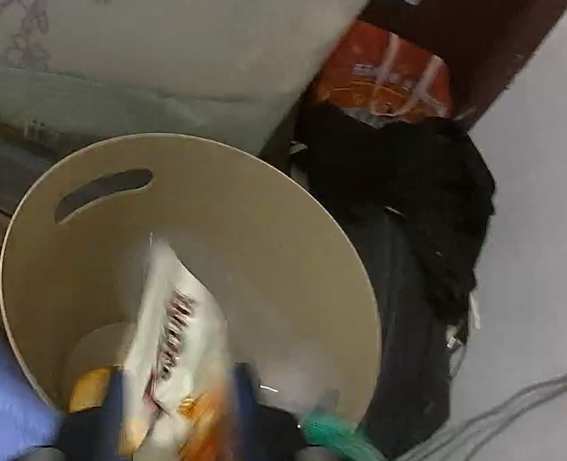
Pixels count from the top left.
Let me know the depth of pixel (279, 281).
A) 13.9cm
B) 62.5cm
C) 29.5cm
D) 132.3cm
C
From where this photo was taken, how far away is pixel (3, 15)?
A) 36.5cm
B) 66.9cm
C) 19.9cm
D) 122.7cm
C
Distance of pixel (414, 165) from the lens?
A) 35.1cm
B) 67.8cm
B
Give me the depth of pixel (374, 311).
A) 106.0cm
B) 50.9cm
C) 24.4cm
C
